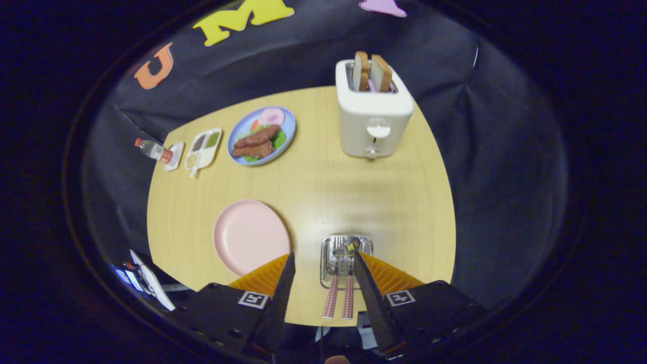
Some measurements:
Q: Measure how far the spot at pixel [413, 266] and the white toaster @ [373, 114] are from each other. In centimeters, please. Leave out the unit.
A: 34.2
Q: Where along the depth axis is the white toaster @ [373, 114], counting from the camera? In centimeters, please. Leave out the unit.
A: 21.2
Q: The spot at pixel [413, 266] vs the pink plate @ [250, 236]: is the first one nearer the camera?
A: Yes.
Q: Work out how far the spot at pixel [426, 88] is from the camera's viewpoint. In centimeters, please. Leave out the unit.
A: 49.2
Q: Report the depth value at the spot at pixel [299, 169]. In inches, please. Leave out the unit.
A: 14.5
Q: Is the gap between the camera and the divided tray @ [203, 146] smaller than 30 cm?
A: No.
